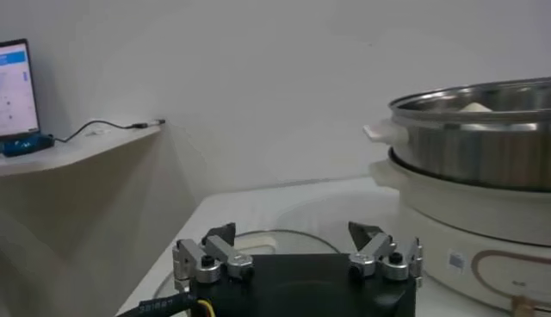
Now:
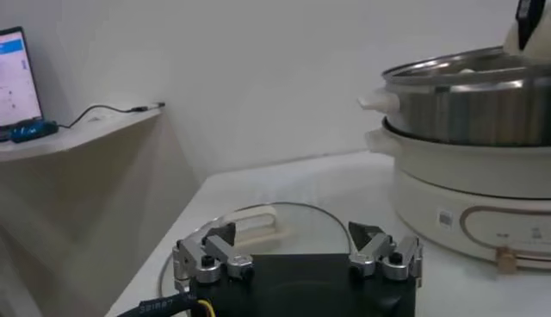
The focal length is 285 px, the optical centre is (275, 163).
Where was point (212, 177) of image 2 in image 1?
[209, 197]
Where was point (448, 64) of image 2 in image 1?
[456, 96]
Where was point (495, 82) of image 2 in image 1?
[508, 123]
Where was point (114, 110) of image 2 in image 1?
[113, 126]
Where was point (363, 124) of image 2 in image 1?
[366, 150]
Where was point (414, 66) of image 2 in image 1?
[422, 97]
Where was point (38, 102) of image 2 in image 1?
[36, 114]
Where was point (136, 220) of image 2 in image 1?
[128, 238]
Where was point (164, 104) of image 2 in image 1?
[164, 121]
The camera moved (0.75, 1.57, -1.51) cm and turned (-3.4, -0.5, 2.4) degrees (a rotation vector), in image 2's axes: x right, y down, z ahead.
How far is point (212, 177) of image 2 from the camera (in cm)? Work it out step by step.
Match in image 1: (209, 197)
Lens distortion: small
Corrected for the turn = (209, 197) rotated by (3.4, 0.5, -2.4) degrees = (213, 183)
Shift in y = 183 - 177 = 6 px, too small to triangulate
Depth ≈ 80.4 cm
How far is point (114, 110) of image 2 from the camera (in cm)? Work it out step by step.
Match in image 1: (113, 126)
Lens distortion: small
Corrected for the turn = (113, 126) rotated by (3.4, 0.5, -2.4) degrees = (113, 116)
Shift in y = 116 - 110 = 6 px, too small to triangulate
Depth ≈ 70.6 cm
